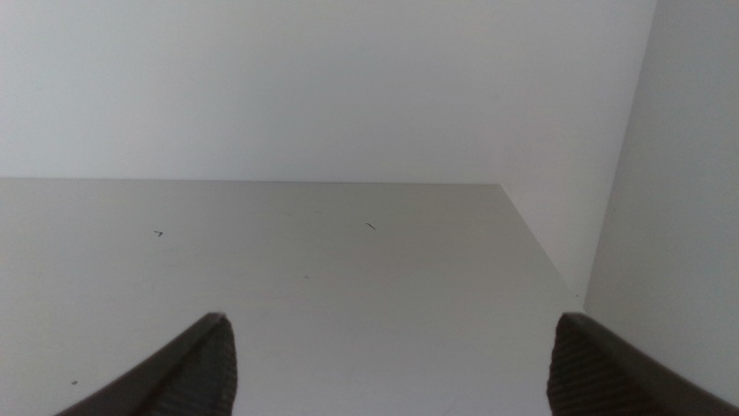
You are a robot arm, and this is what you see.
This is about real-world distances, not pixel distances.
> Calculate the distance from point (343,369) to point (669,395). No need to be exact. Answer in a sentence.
That's roughly 30 cm.
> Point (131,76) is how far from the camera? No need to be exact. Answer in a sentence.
The depth is 60 cm.
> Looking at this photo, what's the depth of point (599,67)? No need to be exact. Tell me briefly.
Estimated at 61 cm.
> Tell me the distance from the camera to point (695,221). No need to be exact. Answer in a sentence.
It's about 52 cm away.
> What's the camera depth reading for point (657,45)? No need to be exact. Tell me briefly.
Maybe 58 cm.
